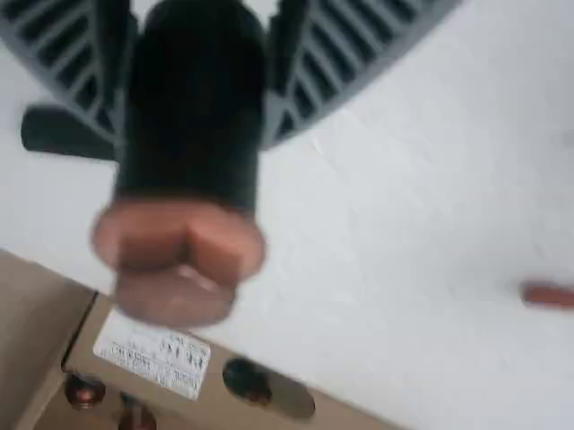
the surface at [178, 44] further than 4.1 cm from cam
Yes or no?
yes
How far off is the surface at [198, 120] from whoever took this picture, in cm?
7.3 cm
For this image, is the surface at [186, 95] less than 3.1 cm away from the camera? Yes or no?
no
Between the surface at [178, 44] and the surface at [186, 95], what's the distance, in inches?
0.5 in
